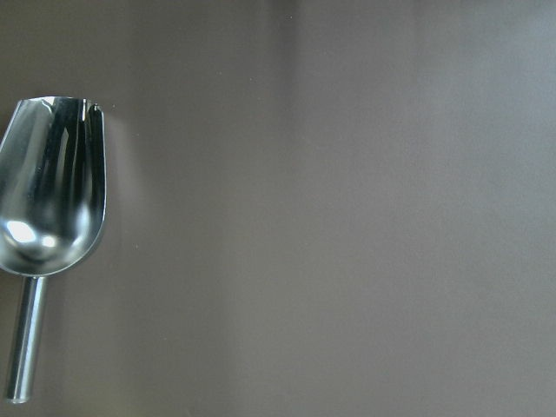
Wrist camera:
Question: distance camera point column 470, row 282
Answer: 35.0 centimetres

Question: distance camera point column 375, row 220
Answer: 34.7 centimetres

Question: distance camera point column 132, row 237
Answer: 34.6 centimetres

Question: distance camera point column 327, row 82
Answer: 34.0 centimetres

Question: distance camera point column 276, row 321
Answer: 35.1 centimetres

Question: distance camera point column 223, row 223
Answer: 34.6 centimetres

